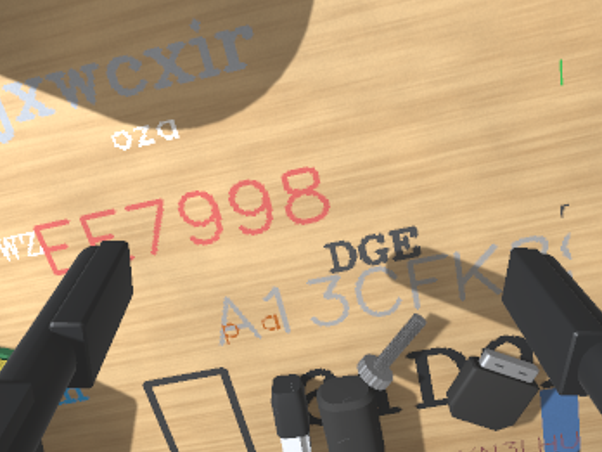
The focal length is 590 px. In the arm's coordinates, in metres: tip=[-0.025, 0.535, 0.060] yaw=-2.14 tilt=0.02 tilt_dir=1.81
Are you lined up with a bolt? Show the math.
Bolt: at (377, 366)
Where the gripper would land: (312, 173)
Offset right in the image ≈ 0.029 m
Offset up in the image ≈ -0.077 m
Image right, in the arm's axes = (cos(yaw), sin(yaw)) = (cos(-2.14), sin(-2.14)) = (-0.539, -0.842)
Image up, in the arm's axes = (-sin(yaw), cos(yaw)) = (0.842, -0.539)
Move = offset right · image right + offset up · image up = 0.029 · (-0.539, -0.842) + (-0.077) · (0.842, -0.539) = (-0.080, 0.017) m
Target = tip + move = (-0.025, 0.535) + (-0.080, 0.017) = (-0.105, 0.552) m
Distance to move = √((-0.080)² + 0.017²) = 0.082 m
Lined up (within 0.02 m)? 0.082 ≥ 0.02, so no
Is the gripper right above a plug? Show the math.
Plug: at (352, 423)
Where the gripper would land: (312, 173)
Offset right in the image ≈ 0.019 m
Offset up in the image ≈ -0.097 m
Image right, in the arm's axes = (cos(yaw), sin(yaw)) = (cos(-2.14), sin(-2.14)) = (-0.539, -0.842)
Image up, in the arm's axes = (-sin(yaw), cos(yaw)) = (0.842, -0.539)
Move = offset right · image right + offset up · image up = 0.019 · (-0.539, -0.842) + (-0.097) · (0.842, -0.539) = (-0.092, 0.036) m
Target = tip + move = (-0.025, 0.535) + (-0.092, 0.036) = (-0.117, 0.571) m
Distance to move = √((-0.092)² + 0.036²) = 0.099 m
Lined up (within 0.02 m)? 0.099 ≥ 0.02, so no
